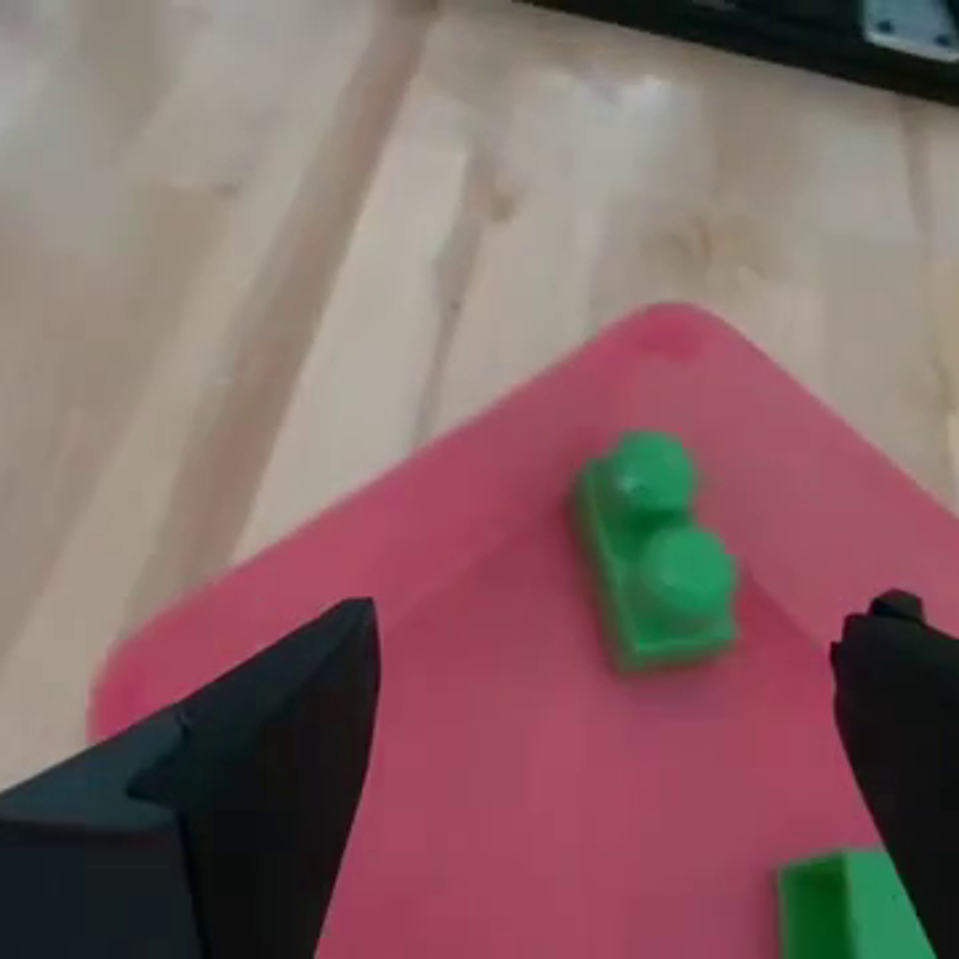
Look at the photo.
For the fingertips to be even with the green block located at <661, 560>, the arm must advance 10.8 cm.
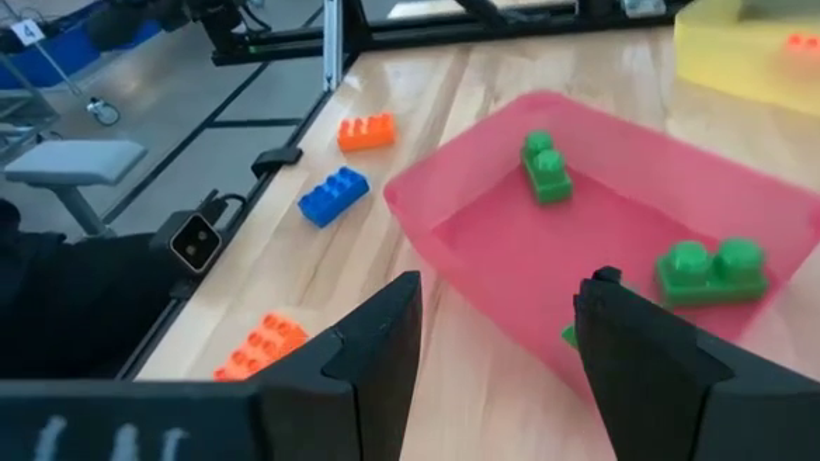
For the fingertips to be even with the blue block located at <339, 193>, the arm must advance 32.8 cm.
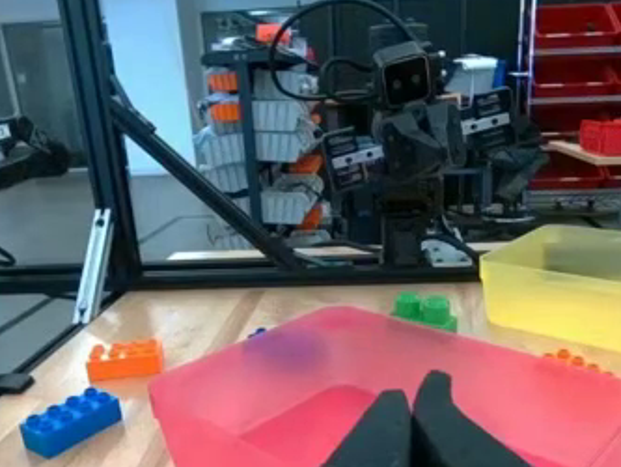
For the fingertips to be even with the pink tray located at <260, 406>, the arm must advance 30.3 cm.
